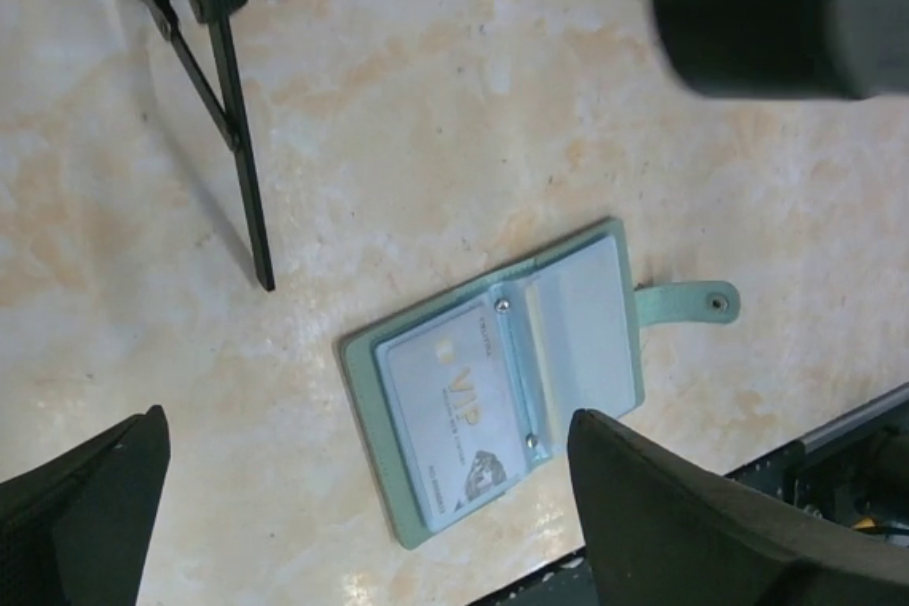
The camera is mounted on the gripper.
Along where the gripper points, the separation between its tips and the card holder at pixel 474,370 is 102mm.
